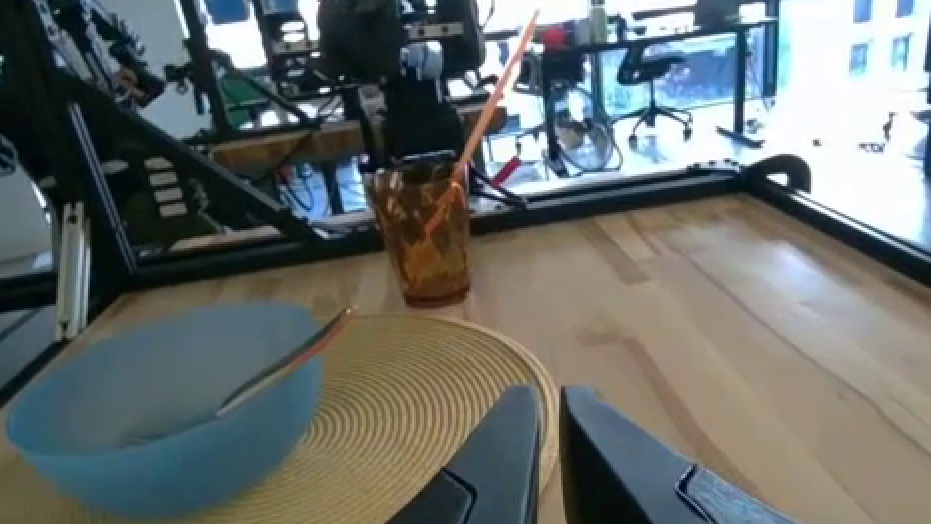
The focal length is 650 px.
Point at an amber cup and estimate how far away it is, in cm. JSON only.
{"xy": [418, 205], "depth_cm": 52.8}
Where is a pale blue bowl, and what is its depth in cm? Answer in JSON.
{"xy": [144, 385], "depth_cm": 42.5}
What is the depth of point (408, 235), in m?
0.543
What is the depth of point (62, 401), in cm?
38.3
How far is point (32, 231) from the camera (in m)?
3.521
